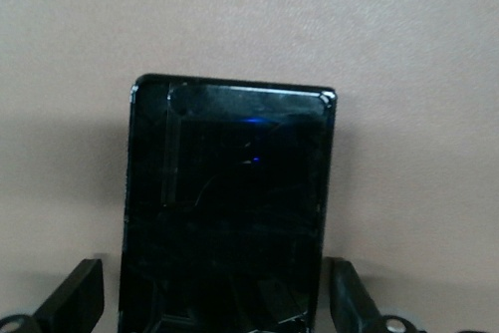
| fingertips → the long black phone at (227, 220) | 44 millimetres. |
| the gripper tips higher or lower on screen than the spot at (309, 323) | Higher. |
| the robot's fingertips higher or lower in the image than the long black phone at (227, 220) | Lower. |
